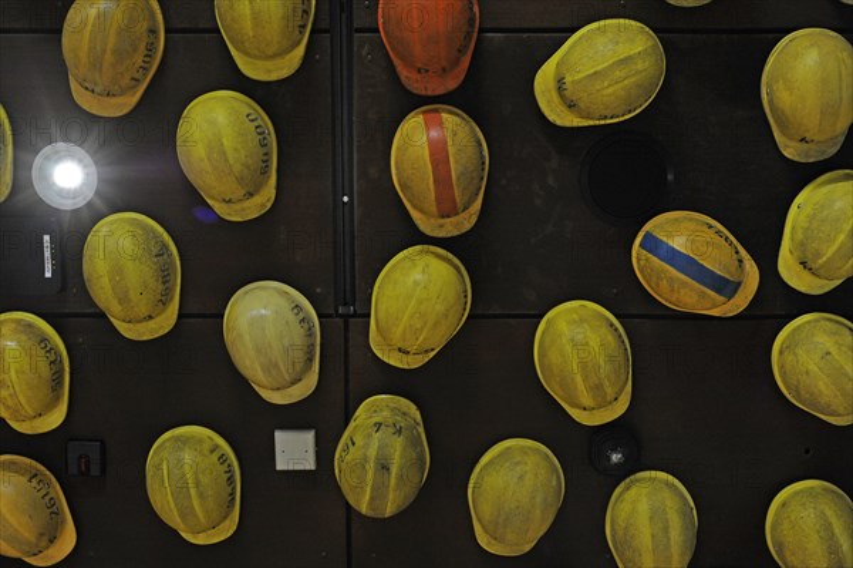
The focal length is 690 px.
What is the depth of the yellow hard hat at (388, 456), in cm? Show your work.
Endpoints: (382, 394), (382, 518)
True span ≈ 29.6 cm
Span in pixels = 518 - 394 = 124 px
Distance = focal length * true span / span in pixels = 690 * 29.6 / 124 = 164.7 cm
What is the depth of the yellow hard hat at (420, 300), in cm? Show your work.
Endpoints: (418, 244), (418, 367)
True span ≈ 28.8 cm
Span in pixels = 367 - 244 = 123 px
Distance = focal length * true span / span in pixels = 690 * 28.8 / 123 = 161.6 cm
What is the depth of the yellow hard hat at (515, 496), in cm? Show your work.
Endpoints: (516, 437), (515, 556)
True span ≈ 29.1 cm
Span in pixels = sqrt((516 - 515)^2 + (556 - 437)^2) = 119 px
Distance = focal length * true span / span in pixels = 690 * 29.1 / 119 = 168.7 cm
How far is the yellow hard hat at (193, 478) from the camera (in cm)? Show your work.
Endpoints: (193, 424), (193, 544)
True span ≈ 29.6 cm
Span in pixels = 544 - 424 = 120 px
Distance = focal length * true span / span in pixels = 690 * 29.6 / 120 = 170.2 cm
